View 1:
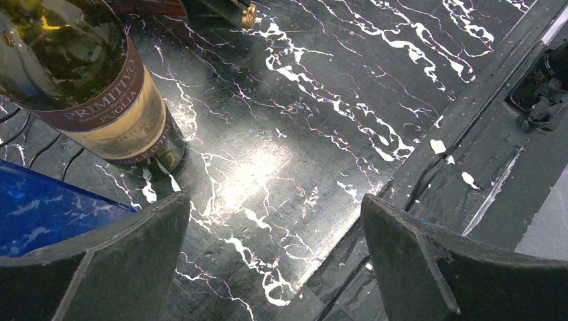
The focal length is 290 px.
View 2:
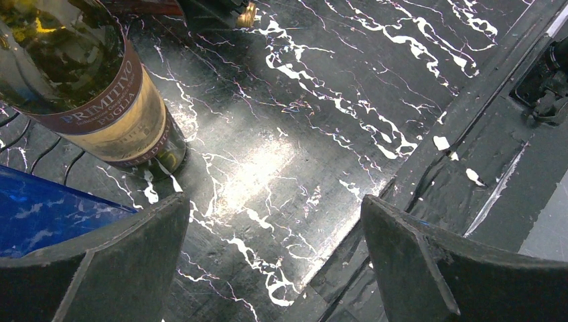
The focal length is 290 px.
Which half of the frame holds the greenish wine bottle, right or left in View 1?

Left

